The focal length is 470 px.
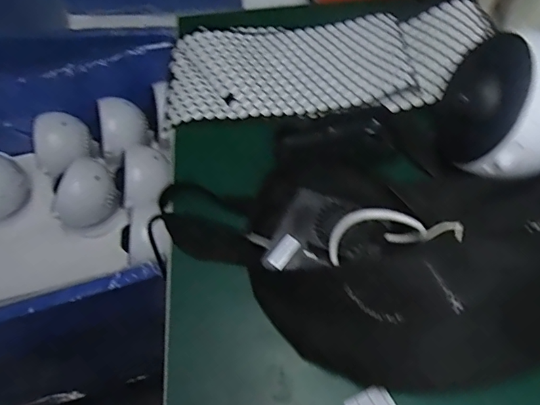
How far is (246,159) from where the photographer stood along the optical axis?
0.404 meters

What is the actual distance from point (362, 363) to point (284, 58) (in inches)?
12.32

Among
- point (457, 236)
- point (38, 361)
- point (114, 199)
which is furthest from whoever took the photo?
point (114, 199)

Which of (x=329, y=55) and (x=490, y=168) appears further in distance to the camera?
(x=329, y=55)

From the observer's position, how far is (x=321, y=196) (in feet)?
1.197

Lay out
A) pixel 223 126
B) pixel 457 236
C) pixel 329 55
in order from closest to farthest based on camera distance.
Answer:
1. pixel 457 236
2. pixel 223 126
3. pixel 329 55

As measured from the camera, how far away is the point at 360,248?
32.7 centimetres

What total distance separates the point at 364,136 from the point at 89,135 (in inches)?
23.79

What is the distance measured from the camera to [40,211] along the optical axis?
0.802 metres

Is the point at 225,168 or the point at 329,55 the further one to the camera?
the point at 329,55

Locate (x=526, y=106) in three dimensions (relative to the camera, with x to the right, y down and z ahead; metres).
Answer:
(0.166, -0.062, 0.299)

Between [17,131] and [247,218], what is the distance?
63.7 centimetres

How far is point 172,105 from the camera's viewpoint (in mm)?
463

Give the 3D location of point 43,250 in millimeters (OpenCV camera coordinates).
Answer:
(-380, 80, 785)

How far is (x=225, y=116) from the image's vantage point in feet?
1.467

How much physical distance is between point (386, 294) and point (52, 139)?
2.313ft

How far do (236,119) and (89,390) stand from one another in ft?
1.748

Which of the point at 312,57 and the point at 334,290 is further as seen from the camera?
the point at 312,57

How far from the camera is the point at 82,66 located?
0.762 m

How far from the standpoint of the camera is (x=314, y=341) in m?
0.325

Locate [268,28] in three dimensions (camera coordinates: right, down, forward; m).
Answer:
(-0.001, -0.191, 0.514)

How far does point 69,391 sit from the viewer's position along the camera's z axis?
2.339 feet

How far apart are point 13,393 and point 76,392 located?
8.6 centimetres
